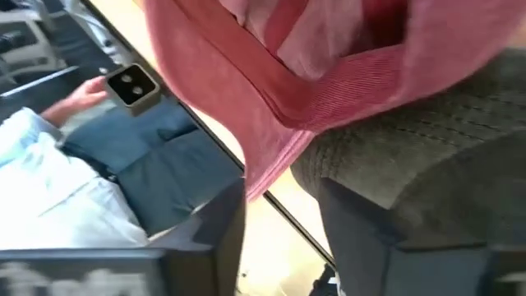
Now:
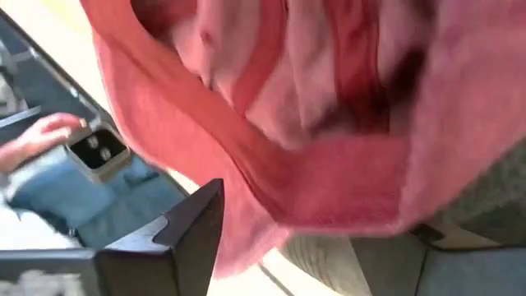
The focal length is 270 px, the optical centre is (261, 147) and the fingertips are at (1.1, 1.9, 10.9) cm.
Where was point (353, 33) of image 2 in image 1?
out of view
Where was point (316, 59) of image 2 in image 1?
out of view
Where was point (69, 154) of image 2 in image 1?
[108, 91]
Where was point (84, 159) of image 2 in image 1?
[119, 94]
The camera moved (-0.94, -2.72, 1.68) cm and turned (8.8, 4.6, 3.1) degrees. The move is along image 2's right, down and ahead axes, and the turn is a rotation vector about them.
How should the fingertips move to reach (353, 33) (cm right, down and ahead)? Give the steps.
Same point in image 1: out of view, so can't triangulate
Depth by eye ≈ 9.1 cm
Right of the camera = (x − centre x) × depth / focal length = (353 − 261) × 9.1 / 270 = 3.1 cm
Down from the camera = (y − centre y) × depth / focal length = (33 − 147) × 9.1 / 270 = -3.8 cm
From the fingertips = (right, down, depth) − fingertips = (3.1, -3.8, 9.1) − (1.1, 1.9, 10.9) = (2.0, -5.7, -1.8) cm
Is that point where the fingertips would close? no
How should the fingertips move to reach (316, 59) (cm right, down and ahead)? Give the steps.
Same point in image 1: out of view, so can't triangulate
Depth by eye ≈ 9.9 cm
Right of the camera = (x − centre x) × depth / focal length = (316 − 261) × 9.9 / 270 = 2.0 cm
Down from the camera = (y − centre y) × depth / focal length = (59 − 147) × 9.9 / 270 = -3.2 cm
From the fingertips = (right, down, depth) − fingertips = (2.0, -3.2, 9.9) − (1.1, 1.9, 10.9) = (0.9, -5.1, -1.0) cm
Is that point where the fingertips would close? no
